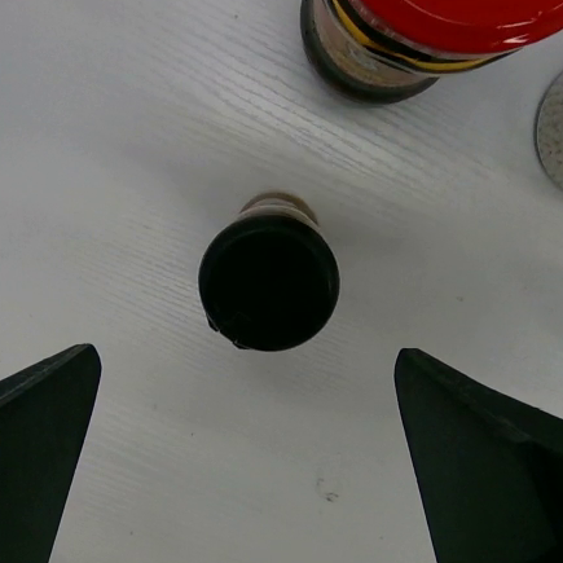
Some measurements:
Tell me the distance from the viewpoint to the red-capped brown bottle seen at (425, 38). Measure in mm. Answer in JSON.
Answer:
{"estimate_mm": 98}
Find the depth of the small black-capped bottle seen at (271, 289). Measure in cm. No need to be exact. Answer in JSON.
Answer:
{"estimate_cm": 14}
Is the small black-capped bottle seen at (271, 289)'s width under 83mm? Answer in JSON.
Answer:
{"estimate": true}
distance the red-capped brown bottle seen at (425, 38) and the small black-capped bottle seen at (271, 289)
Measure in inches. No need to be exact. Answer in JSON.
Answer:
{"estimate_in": 3}
